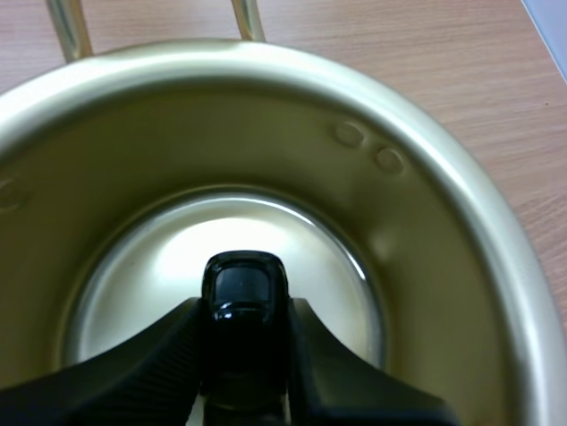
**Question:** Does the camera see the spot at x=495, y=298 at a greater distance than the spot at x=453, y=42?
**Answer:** no

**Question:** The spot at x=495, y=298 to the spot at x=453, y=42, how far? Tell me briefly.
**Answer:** Estimated: 17.3 cm.

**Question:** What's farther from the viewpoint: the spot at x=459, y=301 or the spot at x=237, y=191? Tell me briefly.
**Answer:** The spot at x=237, y=191 is more distant.

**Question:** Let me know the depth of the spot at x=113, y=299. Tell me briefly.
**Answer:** I'd estimate 13.6 cm.

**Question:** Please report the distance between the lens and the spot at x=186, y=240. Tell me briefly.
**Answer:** 14.7 cm from the camera.

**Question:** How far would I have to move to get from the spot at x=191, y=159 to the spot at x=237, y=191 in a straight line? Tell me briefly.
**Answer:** Around 2.7 cm.

